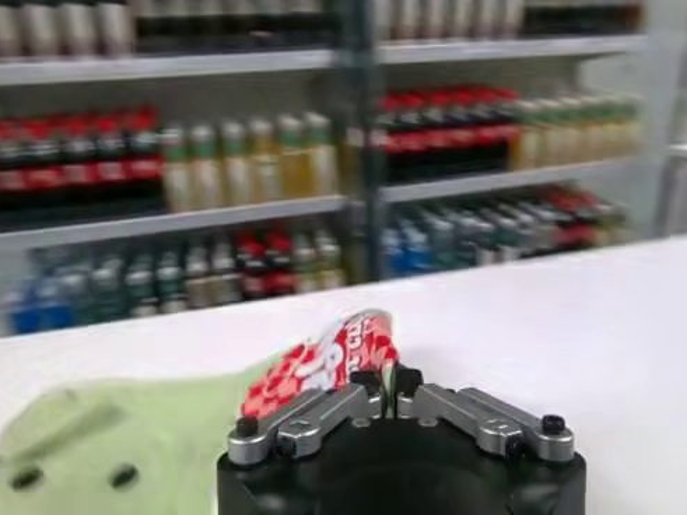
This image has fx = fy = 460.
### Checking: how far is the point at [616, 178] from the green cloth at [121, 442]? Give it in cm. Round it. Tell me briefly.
171 centimetres or so.

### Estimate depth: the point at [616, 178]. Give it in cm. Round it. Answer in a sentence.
The camera is 156 centimetres from the point at [616, 178].

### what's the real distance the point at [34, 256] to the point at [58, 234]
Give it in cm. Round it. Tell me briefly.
approx 35 centimetres

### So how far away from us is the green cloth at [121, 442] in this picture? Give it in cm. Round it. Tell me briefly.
Close to 33 centimetres.

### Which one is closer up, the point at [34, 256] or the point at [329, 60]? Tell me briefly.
The point at [329, 60].

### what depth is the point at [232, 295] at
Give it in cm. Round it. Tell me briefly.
About 125 centimetres.

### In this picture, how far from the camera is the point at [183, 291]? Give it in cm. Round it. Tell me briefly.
Approximately 123 centimetres.

